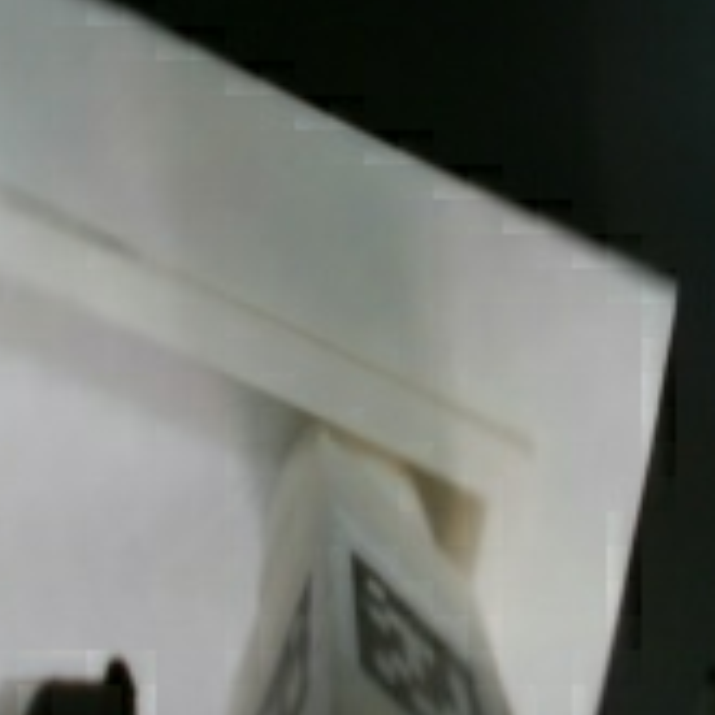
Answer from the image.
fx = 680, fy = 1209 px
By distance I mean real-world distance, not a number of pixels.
**Question:** How far apart, point to point, are the point at (582, 223) and the point at (535, 426)?
**Answer:** 1.4 in

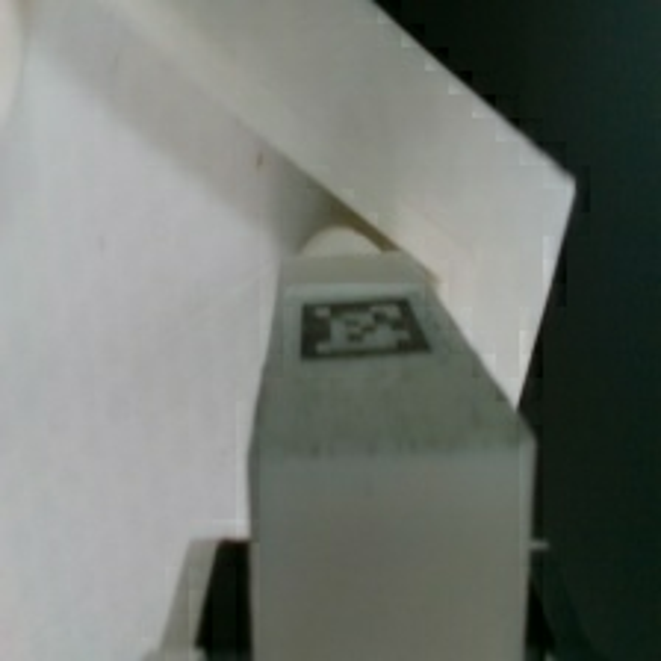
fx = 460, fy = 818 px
**Question:** How far apart, point to point, are the point at (33, 432) and the point at (485, 264)?
**Answer:** 5.4 in

